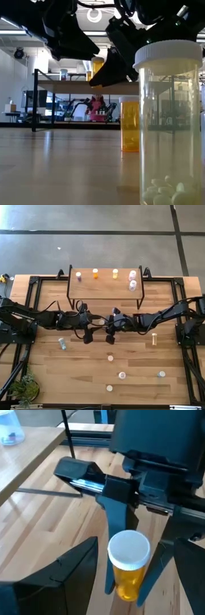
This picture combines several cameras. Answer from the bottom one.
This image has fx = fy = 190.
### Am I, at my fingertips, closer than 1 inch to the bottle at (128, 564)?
Yes

